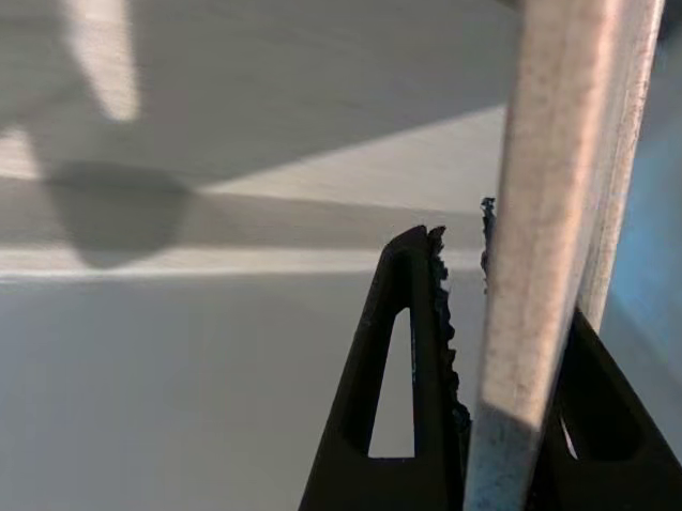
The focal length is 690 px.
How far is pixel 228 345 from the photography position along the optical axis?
33.9 centimetres

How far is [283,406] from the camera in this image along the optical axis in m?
0.332

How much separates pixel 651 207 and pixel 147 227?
0.522 metres

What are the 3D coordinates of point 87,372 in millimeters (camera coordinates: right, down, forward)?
(-102, 48, 289)

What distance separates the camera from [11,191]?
1.034 ft

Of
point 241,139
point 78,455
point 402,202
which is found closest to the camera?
point 78,455

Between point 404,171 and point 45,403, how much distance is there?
0.922ft

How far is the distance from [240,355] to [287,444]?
50 mm

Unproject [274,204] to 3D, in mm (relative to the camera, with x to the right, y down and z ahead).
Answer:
(-38, -30, 418)

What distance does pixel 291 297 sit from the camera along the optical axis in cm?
39.0

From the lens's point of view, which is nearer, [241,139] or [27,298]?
[27,298]

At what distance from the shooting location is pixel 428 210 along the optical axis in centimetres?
53.3

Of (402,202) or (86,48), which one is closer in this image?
(86,48)

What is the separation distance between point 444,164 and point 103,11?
0.892 feet

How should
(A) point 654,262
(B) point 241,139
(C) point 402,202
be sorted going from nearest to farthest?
1. (B) point 241,139
2. (C) point 402,202
3. (A) point 654,262

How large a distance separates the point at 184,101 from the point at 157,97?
0.044 feet

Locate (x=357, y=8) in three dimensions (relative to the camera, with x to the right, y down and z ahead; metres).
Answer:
(0.009, -0.120, 0.341)

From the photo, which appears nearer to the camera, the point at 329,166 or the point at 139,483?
the point at 139,483

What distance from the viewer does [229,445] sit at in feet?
0.988

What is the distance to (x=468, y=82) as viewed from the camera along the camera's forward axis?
433 millimetres

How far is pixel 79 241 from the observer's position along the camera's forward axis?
31.7 cm

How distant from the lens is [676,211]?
2.152ft

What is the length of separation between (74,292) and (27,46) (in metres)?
0.102
